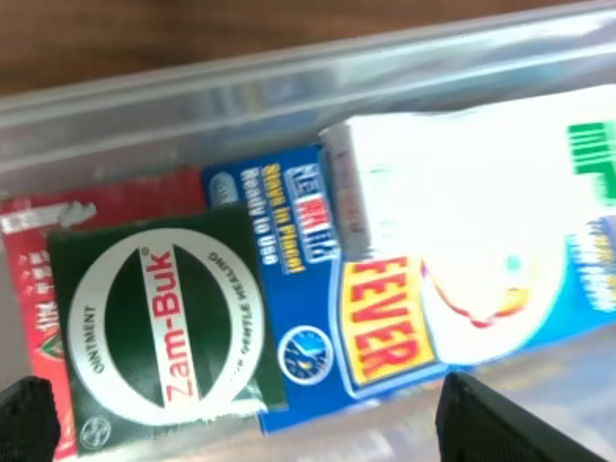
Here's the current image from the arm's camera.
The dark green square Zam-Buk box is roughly six centimetres across.
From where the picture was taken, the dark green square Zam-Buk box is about fifteen centimetres away.
